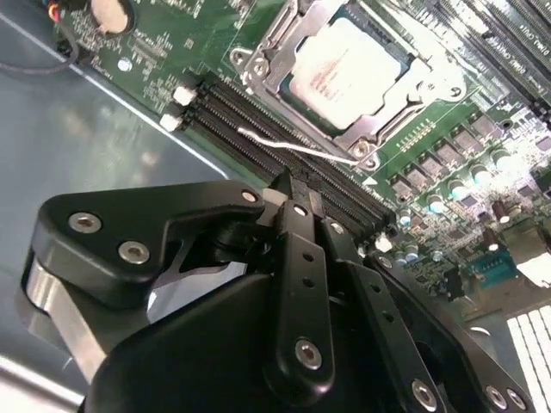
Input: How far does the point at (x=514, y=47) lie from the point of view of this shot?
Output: Roughly 14.5 cm from the viewpoint.
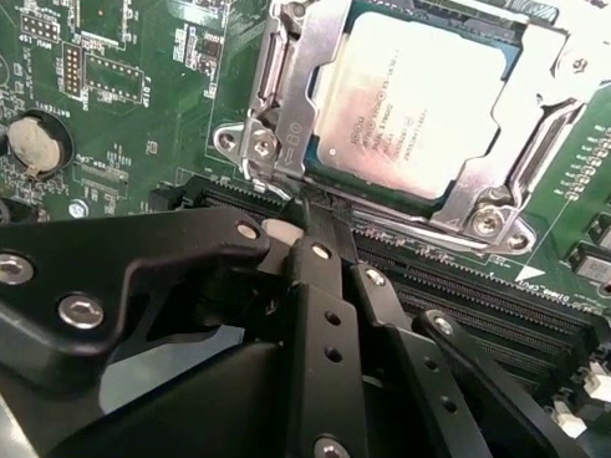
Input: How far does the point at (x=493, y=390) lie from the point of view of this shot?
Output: Roughly 10.2 cm from the viewpoint.
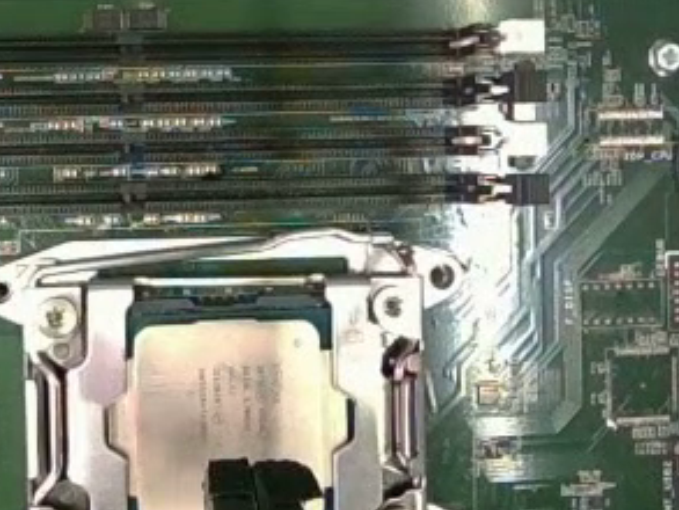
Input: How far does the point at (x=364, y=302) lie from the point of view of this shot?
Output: Roughly 19.6 cm from the viewpoint.
